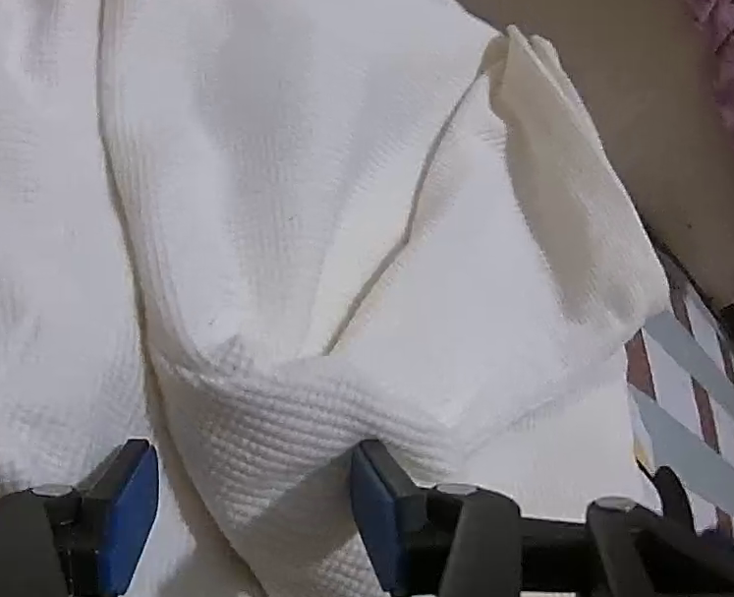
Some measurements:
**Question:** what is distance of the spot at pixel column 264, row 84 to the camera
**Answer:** 221mm

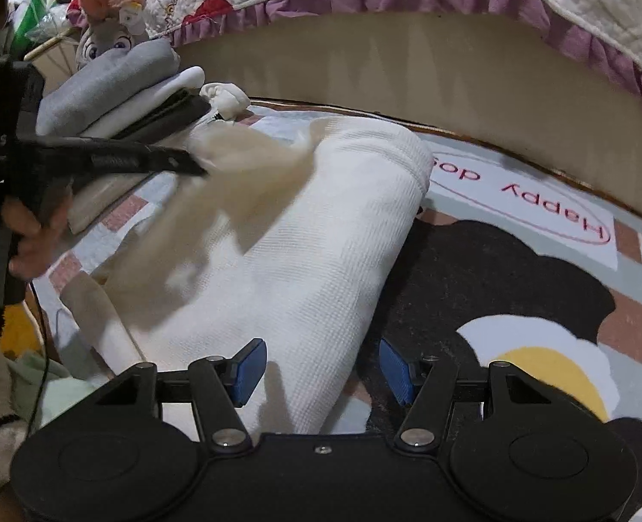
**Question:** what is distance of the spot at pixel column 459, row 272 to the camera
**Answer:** 255mm

